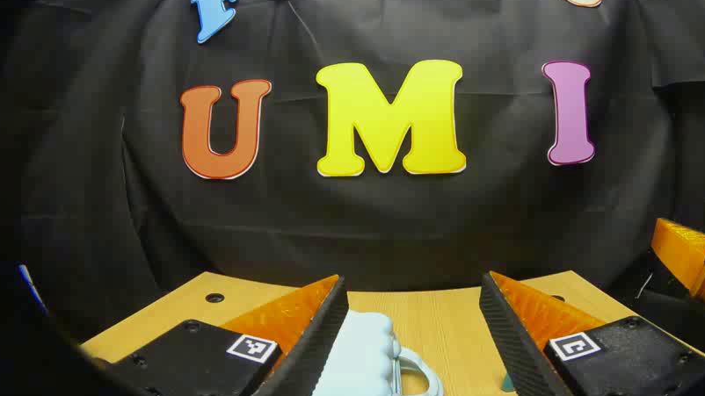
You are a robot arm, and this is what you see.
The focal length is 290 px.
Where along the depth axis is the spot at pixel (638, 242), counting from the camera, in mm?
477mm.
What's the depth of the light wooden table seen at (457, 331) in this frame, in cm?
46.7cm.
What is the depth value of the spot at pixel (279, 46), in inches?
23.2in.
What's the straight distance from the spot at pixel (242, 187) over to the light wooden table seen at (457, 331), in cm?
60.5cm.
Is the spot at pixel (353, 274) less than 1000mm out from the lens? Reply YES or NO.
YES.
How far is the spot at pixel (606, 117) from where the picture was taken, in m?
0.446m.
